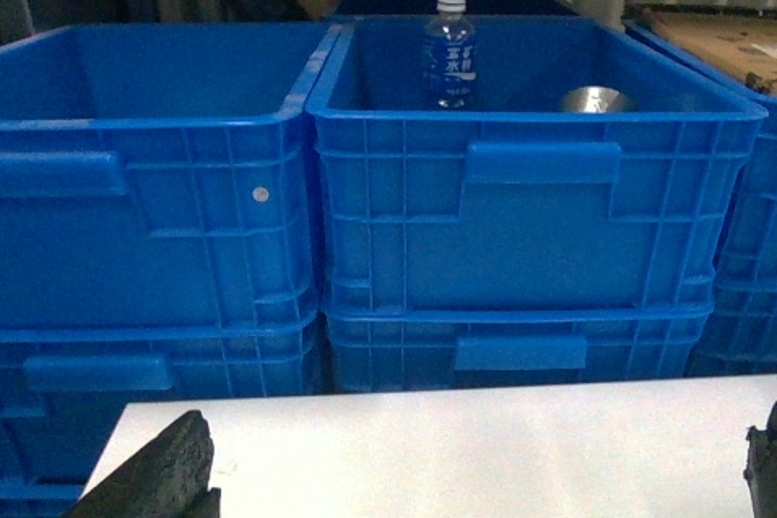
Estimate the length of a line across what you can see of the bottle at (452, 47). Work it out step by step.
True size ~ 5.7 cm
Opposite edges: (423, 47), (475, 47)
Apparent size = 475 - 423 = 52 px
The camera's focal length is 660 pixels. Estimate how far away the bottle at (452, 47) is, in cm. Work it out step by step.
Distance = focal length * true size / apparent size = 660 * 5.7 / 52 = 72.3 cm
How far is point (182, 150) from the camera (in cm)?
40.8
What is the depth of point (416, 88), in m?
0.809
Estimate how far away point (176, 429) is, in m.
0.092
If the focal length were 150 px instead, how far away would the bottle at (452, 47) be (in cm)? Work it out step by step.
Distance = focal length * true size / apparent size = 150 * 5.7 / 52 = 16.4 cm
